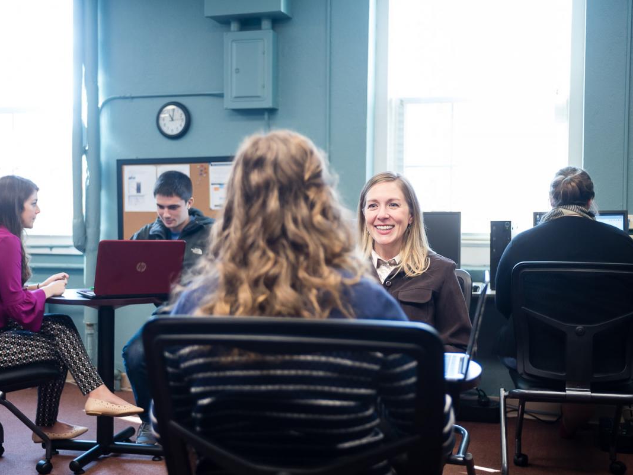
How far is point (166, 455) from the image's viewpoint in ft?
3.46

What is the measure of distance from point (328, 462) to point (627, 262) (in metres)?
2.04

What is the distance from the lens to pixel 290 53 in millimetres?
4107

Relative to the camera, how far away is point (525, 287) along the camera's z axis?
2503mm

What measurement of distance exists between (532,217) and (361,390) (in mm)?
3152

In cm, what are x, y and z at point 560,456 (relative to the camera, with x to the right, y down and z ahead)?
(112, 101, 311)

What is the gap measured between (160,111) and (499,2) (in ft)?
7.20

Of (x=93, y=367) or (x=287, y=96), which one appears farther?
(x=287, y=96)

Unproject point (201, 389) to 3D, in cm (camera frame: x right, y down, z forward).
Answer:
(-17, 23, 102)

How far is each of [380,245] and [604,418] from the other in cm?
172

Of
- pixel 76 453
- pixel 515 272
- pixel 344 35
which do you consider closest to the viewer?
pixel 515 272

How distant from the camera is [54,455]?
3.02m

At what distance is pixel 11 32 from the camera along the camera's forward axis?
15.9 ft

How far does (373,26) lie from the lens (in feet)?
13.4

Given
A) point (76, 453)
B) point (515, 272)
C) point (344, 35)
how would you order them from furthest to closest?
point (344, 35) > point (76, 453) > point (515, 272)

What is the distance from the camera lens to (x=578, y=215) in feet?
9.09

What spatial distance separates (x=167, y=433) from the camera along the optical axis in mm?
1036

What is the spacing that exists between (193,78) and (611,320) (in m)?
2.91

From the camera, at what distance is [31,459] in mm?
2965

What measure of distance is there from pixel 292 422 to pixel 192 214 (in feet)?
8.94

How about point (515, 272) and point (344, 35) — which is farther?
point (344, 35)

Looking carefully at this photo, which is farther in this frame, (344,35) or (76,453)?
(344,35)

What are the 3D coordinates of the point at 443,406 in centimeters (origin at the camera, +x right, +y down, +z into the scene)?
(18, 24, 96)
